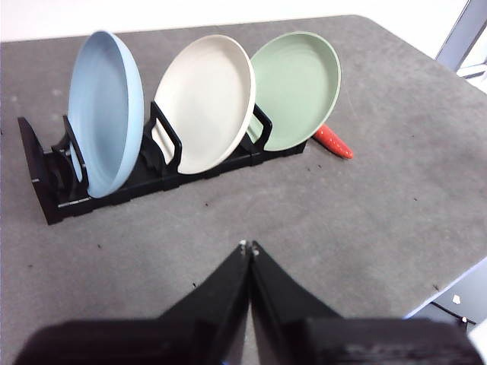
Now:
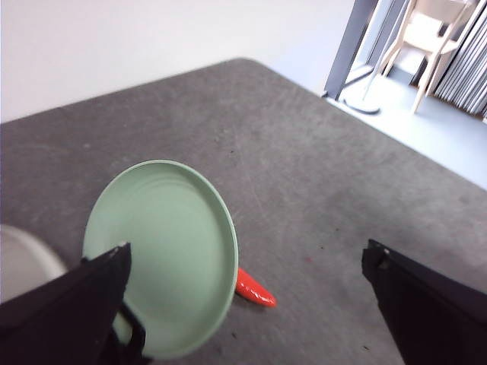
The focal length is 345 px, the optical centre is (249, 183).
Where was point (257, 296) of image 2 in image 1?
[341, 149]
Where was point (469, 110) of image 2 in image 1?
out of view
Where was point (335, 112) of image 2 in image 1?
[433, 65]
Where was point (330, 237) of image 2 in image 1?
[405, 138]
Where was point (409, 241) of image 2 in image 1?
[474, 157]
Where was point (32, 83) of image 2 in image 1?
[205, 0]
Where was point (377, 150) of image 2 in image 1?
[465, 97]
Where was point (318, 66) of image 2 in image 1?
[428, 45]
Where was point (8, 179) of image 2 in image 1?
hidden
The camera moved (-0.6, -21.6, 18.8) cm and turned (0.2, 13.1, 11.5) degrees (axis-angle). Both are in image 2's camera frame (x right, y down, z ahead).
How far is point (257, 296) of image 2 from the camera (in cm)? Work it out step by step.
Same point in image 1: (341, 149)
Lens distortion: small
Corrected for the turn = (341, 149) rotated by (-0.2, -13.1, -11.5) degrees = (252, 142)
Disparity in y = 142 - 296 = -154 px
Pixels from centre = 142 - 183 = -41 px
Depth = (focal length * move down - pixels from centre * move ahead) / disparity = (345 * (-21.6) - (-41) * 18.8) / (-154) = (-7452 - (-770.8)) / (-154) = -6681.2 / (-154) = 43.4 cm
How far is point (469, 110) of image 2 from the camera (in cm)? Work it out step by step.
Same point in image 1: out of view, so can't triangulate
Depth ~ 272.2 cm
